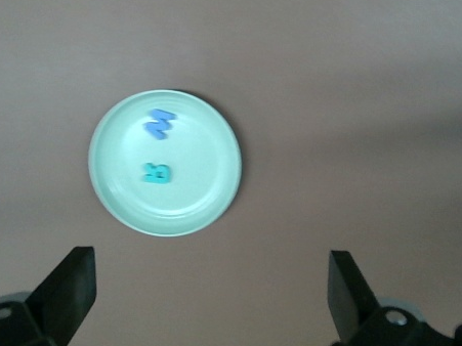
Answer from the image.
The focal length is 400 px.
Relative to the gripper, the mint green plate seen at column 165, row 156 is on the left.
Measured along the approach axis, the fingertips are short of the mint green plate seen at column 165, row 156 by 379 millimeters.
